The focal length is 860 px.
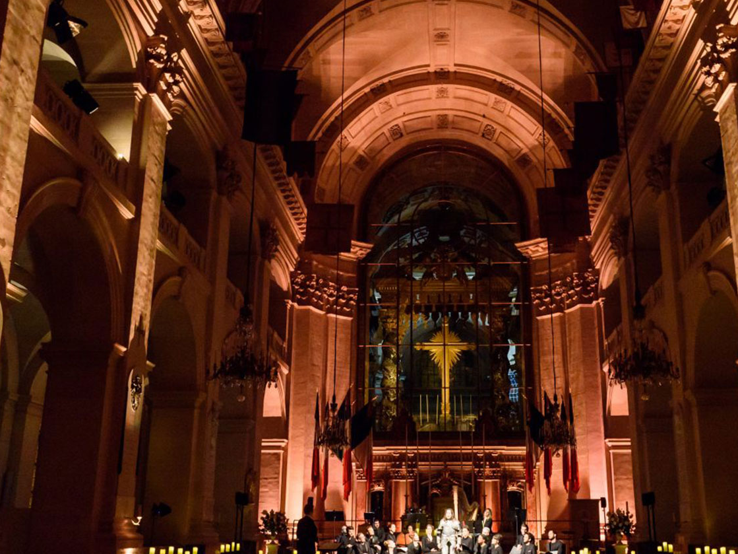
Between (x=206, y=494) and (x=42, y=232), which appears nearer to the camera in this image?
(x=42, y=232)

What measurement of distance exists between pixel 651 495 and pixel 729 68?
758 centimetres

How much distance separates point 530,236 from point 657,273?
6.76 meters

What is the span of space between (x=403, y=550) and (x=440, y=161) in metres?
13.9

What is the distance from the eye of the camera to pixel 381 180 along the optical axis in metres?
27.5

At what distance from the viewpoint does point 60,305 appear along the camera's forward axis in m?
11.5

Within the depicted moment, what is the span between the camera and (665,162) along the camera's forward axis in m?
15.7

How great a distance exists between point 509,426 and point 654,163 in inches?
461

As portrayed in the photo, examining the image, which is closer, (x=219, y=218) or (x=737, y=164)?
(x=737, y=164)

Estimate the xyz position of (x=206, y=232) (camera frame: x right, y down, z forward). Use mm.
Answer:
(-2998, -819, 16049)

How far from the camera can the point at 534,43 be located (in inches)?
870

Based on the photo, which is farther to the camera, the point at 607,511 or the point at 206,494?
the point at 607,511

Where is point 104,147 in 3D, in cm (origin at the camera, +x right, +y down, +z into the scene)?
(-350, -172, 1158)

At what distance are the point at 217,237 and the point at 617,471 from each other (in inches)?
476

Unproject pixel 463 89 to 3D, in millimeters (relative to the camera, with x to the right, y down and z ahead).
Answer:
(2728, -5398, 24522)

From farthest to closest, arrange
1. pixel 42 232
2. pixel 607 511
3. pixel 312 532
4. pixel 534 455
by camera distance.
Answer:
pixel 534 455, pixel 607 511, pixel 312 532, pixel 42 232

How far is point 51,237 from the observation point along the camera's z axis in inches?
443

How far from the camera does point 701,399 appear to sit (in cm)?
1420

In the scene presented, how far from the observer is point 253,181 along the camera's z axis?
1521 centimetres

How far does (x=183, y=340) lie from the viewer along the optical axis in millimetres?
15194

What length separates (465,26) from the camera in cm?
2214

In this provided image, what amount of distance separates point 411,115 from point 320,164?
3456 mm

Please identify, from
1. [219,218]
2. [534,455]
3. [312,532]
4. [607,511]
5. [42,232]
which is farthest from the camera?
[534,455]
